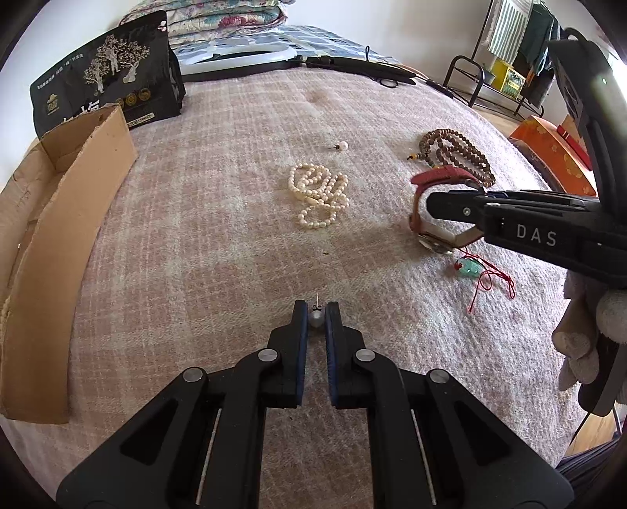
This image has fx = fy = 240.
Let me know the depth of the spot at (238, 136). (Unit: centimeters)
20.8 centimeters
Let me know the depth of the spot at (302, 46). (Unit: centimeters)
56.5 centimeters
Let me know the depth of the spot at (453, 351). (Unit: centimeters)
12.0 centimeters
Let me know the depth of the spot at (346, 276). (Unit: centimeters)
14.1 centimeters
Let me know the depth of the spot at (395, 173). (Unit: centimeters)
19.8 centimeters
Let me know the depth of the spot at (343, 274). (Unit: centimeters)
14.1 centimeters
